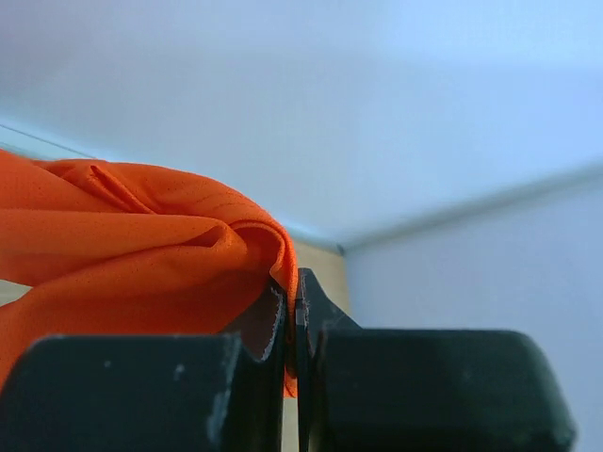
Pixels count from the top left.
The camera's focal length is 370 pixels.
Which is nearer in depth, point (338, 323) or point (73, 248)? The nearer one is point (338, 323).
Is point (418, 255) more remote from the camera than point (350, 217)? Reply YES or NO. YES.
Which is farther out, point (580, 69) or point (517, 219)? The more distant is point (517, 219).
